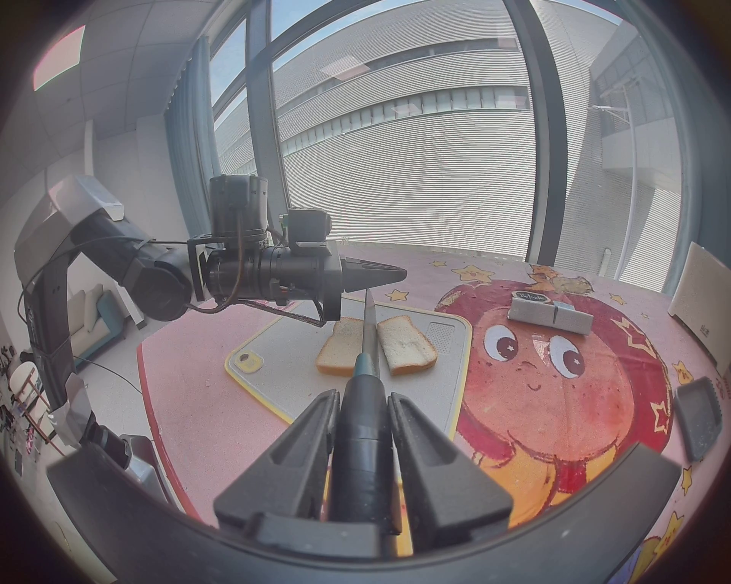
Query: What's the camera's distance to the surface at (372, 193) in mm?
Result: Somewhere near 902 mm.
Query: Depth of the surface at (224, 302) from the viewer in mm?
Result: Roughly 170 mm.
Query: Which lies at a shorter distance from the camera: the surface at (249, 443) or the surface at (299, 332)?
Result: The surface at (249, 443), I think.
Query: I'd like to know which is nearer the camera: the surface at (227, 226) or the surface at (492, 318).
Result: Closer: the surface at (227, 226)
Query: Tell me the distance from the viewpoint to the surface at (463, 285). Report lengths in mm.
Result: About 319 mm.
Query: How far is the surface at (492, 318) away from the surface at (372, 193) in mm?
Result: Approximately 855 mm.
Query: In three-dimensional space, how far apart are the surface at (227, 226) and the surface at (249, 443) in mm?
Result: Roughly 187 mm in a straight line.
